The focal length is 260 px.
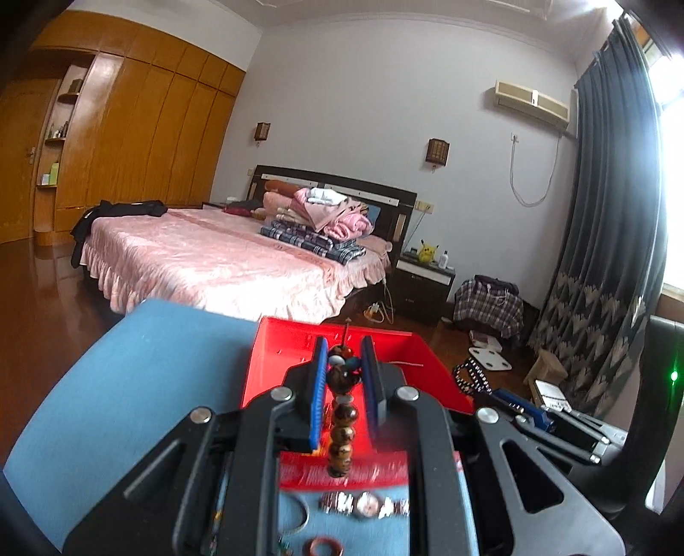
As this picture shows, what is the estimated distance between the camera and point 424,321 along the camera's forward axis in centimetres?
204.0

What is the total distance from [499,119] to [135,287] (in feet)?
9.583

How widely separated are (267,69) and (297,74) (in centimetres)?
61.2

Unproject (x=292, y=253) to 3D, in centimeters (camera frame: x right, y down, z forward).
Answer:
(-25.3, -13.4, 127.5)

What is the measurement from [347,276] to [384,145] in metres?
1.573

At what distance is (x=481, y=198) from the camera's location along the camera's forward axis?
6.787ft

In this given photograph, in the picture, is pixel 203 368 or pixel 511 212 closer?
pixel 203 368

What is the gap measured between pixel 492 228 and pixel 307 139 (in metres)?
2.131

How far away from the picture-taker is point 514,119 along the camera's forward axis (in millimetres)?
1767

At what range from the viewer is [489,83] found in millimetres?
1765

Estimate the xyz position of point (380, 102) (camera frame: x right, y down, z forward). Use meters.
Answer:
(0.370, -1.833, 2.240)

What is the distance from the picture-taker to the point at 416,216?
2.325m

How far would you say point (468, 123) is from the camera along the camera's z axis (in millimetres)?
1960

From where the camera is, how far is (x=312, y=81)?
2.456 m

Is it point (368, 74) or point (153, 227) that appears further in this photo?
point (368, 74)

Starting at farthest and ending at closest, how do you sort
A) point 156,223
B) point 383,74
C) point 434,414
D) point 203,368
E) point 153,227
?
point 383,74 → point 156,223 → point 153,227 → point 203,368 → point 434,414

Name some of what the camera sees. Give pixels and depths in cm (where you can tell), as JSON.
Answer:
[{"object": "red ring", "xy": [325, 548]}, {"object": "blue tabletop", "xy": [141, 377], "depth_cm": 23.7}, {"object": "red box", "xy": [265, 342]}, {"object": "brown bead bracelet", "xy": [342, 432]}, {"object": "metal watch", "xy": [366, 505], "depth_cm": 17.0}]

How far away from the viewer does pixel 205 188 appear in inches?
124.57
